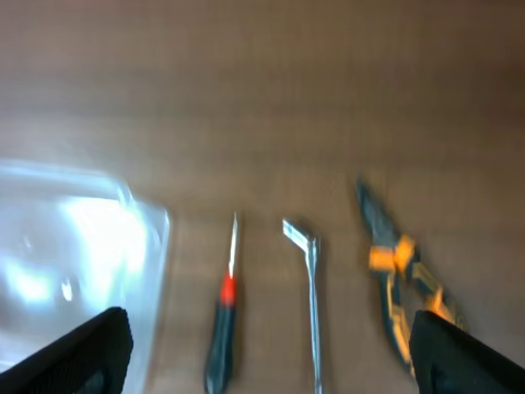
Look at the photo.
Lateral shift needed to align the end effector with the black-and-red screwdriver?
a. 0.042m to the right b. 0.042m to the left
b
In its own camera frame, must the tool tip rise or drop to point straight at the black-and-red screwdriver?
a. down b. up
a
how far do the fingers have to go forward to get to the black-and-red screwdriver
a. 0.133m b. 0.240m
a
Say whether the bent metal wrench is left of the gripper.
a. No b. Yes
a
